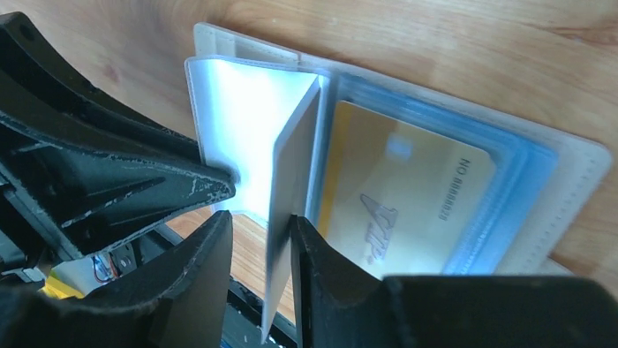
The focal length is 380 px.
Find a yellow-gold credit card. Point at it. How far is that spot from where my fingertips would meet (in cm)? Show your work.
Where the fingertips would meet: pixel (259, 220), depth ≈ 14.9 cm
Yellow-gold credit card: pixel (403, 203), depth ≈ 13.9 cm
Ahead = object depth − fingertip depth = 13.9 − 14.9 = -1.0 cm
Right of the fingertips ≈ 5.3 cm
Down from the fingertips ≈ -0.7 cm
Total distance = √(ahead² + right² + down²) = √((-1.0)² + 5.3² + (-0.7)²) = 5.4 cm
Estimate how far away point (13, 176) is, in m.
0.144
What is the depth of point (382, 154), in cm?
13.7
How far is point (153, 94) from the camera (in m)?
0.236
